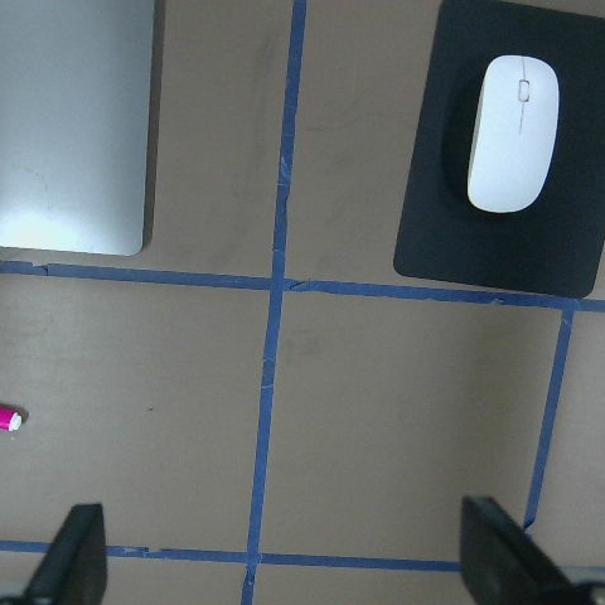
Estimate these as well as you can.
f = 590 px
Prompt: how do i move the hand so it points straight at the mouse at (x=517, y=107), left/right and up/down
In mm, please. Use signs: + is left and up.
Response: [-189, 167]

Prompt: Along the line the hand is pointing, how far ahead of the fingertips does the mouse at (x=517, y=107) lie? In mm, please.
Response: 279

